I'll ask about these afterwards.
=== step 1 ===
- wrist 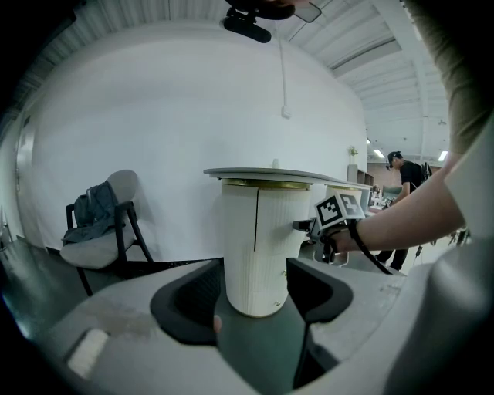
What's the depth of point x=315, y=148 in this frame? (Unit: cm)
Around 102 centimeters.
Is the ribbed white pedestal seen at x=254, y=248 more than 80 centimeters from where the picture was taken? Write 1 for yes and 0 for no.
0
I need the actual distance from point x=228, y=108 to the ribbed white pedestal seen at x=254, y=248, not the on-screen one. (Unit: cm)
Looks like 89 centimeters.
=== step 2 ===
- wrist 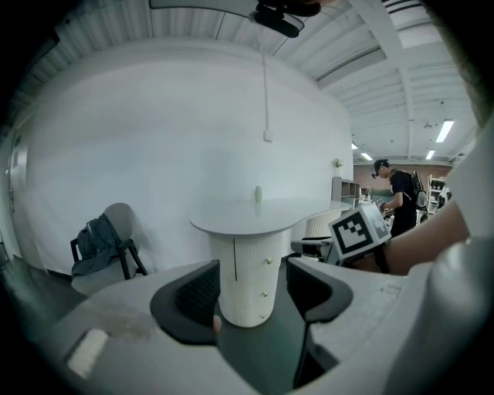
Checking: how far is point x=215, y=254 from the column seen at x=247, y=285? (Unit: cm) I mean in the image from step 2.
Somewhere around 20 centimeters.
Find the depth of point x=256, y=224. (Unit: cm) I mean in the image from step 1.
It's 35 centimeters away.
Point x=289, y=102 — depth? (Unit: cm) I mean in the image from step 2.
104 centimeters or so.
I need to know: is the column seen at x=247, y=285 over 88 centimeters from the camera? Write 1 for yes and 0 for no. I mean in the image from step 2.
0
